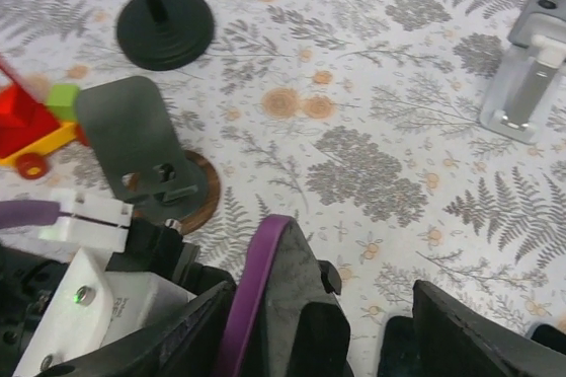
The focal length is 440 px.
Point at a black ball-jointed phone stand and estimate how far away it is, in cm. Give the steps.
Position in the image: (164, 29)
Opposite edges: (116, 30), (213, 30)
Apparent size = 213 − 116 = 97 px
True size ≈ 10.7 cm
Depth = focal length × true size / apparent size = 440 × 10.7 / 97 = 48.5 cm
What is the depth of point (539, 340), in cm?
37.0
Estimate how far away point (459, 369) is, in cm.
9.8
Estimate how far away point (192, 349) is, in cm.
10.3
